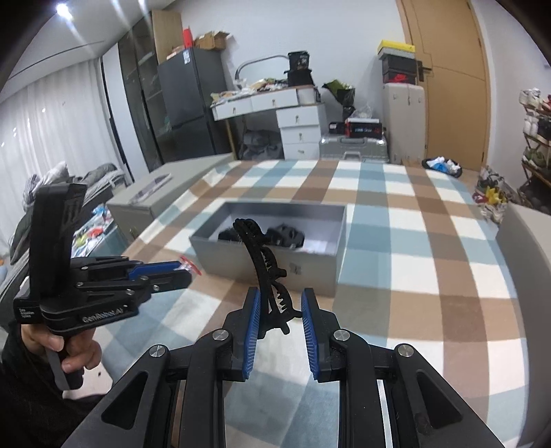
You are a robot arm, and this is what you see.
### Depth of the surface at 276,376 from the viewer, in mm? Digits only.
165

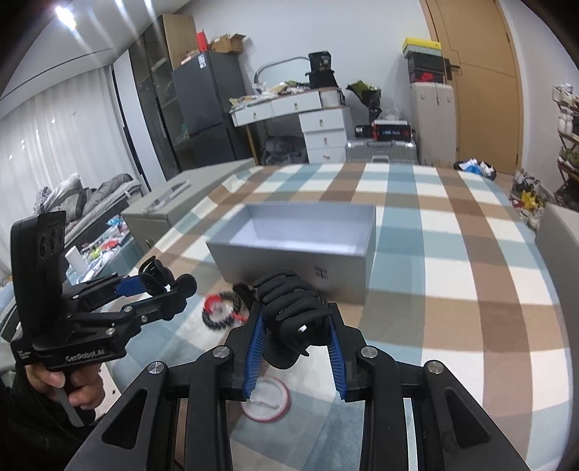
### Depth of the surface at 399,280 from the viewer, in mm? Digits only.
229

